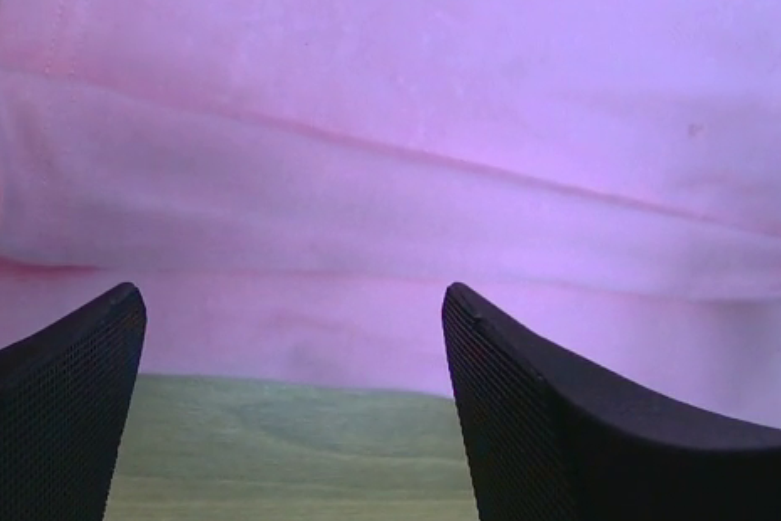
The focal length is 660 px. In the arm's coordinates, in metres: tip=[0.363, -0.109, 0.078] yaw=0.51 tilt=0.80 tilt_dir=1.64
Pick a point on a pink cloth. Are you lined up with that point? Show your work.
Pink cloth: pixel (330, 63)
Going straight down, the gripper lands at: (217, 249)
Offset right in the image ≈ 0.038 m
Offset up in the image ≈ 0.058 m
Image right, in the arm's axes = (cos(yaw), sin(yaw)) = (cos(0.51), sin(0.51)) = (0.873, 0.488)
Image up, in the arm's axes = (-sin(yaw), cos(yaw)) = (-0.488, 0.873)
Move = offset right × image right + offset up × image up = 0.038 × (0.873, 0.488) + 0.058 × (-0.488, 0.873) = (0.005, 0.069) m
New position = tip + move = (0.363, -0.109) + (0.005, 0.069) = (0.368, -0.040) m
Length of the move = √(0.005² + 0.069²) = 0.069 m
Lined up (within 0.02 m)? 0.069 ≥ 0.02, so no
